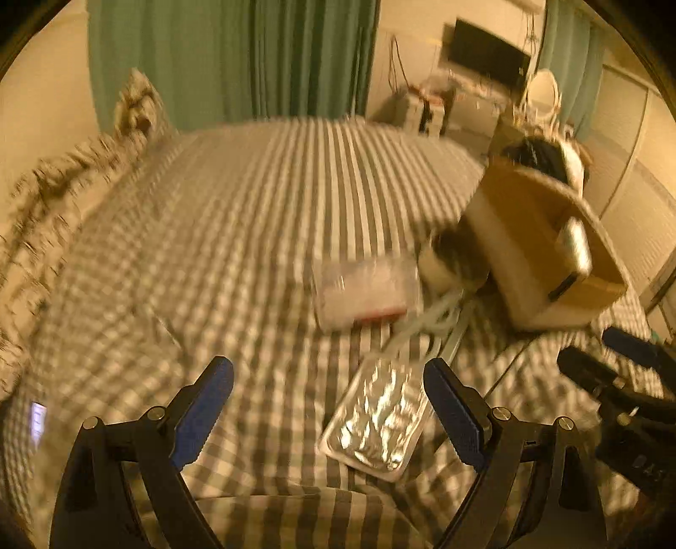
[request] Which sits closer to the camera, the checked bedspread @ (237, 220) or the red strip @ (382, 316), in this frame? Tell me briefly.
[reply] The red strip.
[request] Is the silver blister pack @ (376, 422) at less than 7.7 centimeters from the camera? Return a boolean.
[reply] false
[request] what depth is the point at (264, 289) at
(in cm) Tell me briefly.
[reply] Looks like 25.3 centimeters.
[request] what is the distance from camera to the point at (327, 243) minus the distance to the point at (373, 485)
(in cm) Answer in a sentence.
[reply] The point at (327, 243) is farther by 13.6 centimeters.
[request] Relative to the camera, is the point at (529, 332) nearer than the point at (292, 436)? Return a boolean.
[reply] false
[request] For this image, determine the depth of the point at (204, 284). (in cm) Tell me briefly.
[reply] About 23.8 centimeters.
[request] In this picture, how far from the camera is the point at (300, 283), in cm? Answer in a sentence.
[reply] It's about 25.6 centimeters away.
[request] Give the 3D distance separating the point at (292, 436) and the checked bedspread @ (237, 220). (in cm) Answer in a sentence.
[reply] It comes to 24.6 centimeters.
